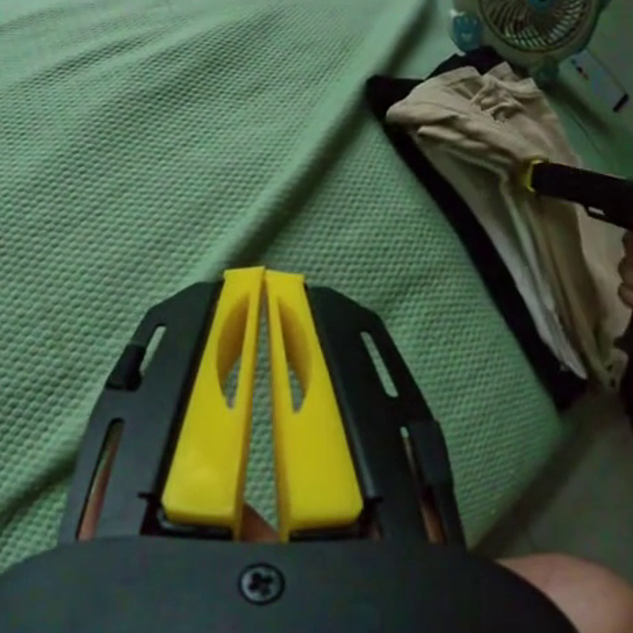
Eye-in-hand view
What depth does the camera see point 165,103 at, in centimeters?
approx. 27.3 centimeters
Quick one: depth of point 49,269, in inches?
approx. 8.1 inches
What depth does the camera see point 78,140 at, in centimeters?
approx. 23.6 centimeters
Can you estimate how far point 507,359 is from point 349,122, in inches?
approx. 9.7 inches
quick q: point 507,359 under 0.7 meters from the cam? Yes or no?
yes
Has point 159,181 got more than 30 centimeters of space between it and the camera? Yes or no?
no
